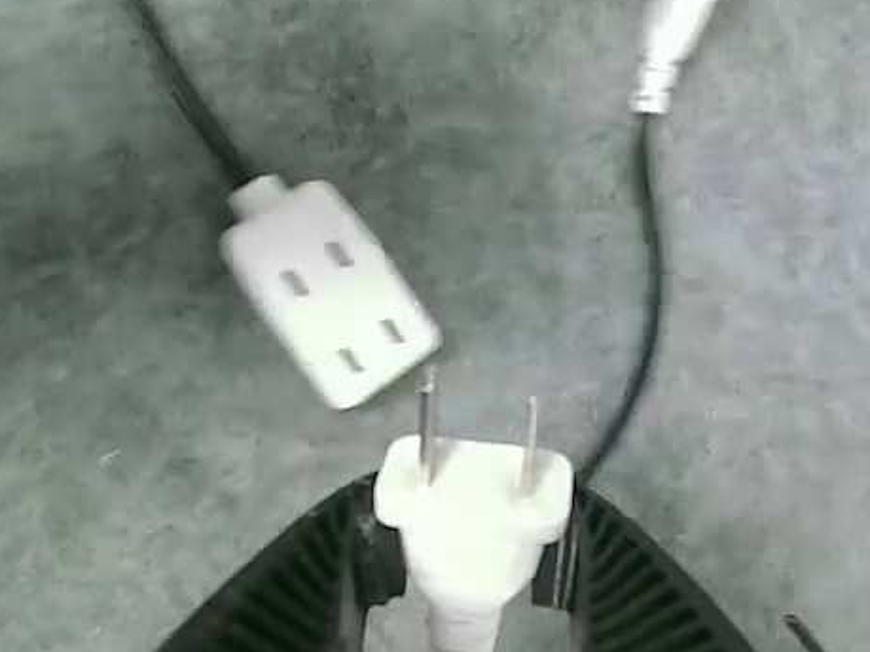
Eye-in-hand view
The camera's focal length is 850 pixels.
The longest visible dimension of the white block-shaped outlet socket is 6 centimetres.
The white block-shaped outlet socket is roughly 3 centimetres across.
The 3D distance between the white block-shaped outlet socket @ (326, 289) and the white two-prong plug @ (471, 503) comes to 9 centimetres.
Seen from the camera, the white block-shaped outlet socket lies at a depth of 20 centimetres.
